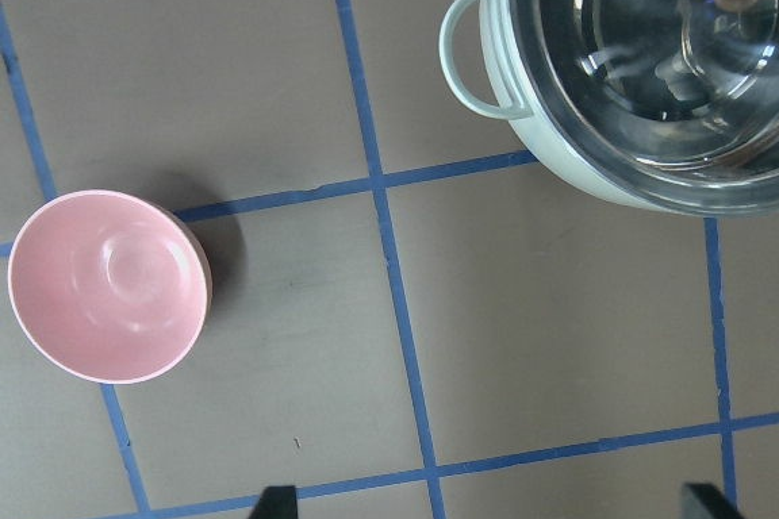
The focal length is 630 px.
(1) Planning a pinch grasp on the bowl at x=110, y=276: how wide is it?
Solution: 13.2 centimetres
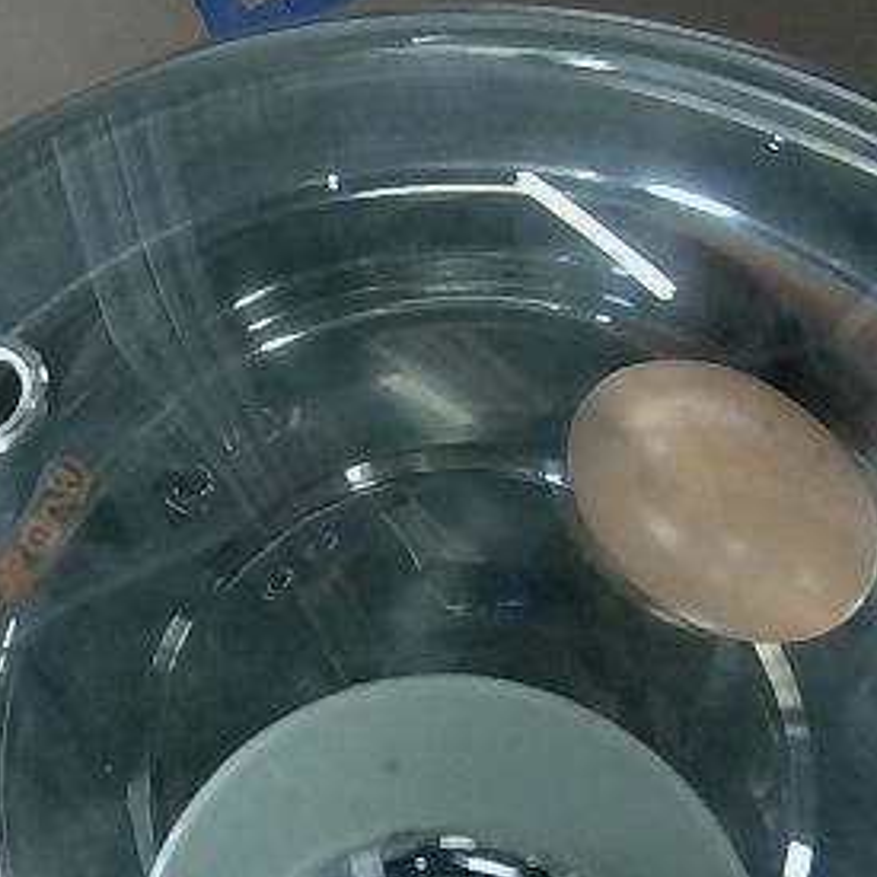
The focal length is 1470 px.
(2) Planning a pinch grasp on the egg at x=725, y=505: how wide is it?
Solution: 5.7 centimetres
